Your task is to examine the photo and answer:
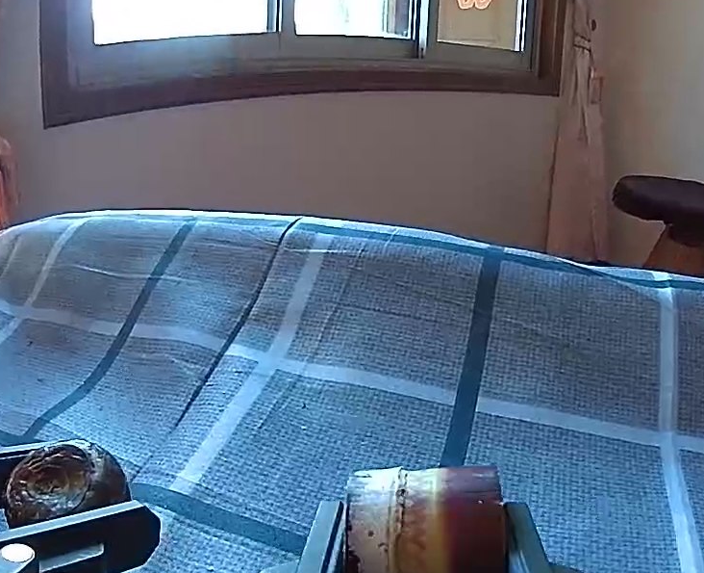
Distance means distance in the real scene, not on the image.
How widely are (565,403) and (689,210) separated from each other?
1.677 m

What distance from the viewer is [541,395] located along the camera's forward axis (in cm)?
27.8

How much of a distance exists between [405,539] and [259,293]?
0.266m

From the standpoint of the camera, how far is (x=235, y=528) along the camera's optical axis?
0.211 m

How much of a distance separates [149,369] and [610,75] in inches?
95.76

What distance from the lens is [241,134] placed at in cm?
134.7

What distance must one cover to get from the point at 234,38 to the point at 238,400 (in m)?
1.236

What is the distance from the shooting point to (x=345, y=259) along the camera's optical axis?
35.1cm

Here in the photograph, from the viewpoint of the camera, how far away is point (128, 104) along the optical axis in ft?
3.735

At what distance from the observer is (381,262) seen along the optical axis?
0.345 metres

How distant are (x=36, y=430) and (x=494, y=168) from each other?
194.2 cm

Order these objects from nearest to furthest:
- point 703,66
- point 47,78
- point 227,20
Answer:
1. point 47,78
2. point 227,20
3. point 703,66

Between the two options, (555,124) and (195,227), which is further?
(555,124)

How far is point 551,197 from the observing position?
7.468 ft

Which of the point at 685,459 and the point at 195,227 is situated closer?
the point at 685,459

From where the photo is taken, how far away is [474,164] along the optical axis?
194.4 cm

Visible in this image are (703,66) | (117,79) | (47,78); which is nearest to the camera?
(47,78)

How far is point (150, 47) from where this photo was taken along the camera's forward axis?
1169 mm

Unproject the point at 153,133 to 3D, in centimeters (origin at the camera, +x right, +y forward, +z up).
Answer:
(-42.9, 119.7, 33.5)

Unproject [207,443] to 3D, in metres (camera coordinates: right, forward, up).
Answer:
(-0.066, 0.255, -0.069)

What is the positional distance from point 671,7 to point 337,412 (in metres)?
2.408

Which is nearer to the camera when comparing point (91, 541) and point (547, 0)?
point (91, 541)

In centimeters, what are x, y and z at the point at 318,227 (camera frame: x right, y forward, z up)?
(-2.1, 37.5, 3.7)
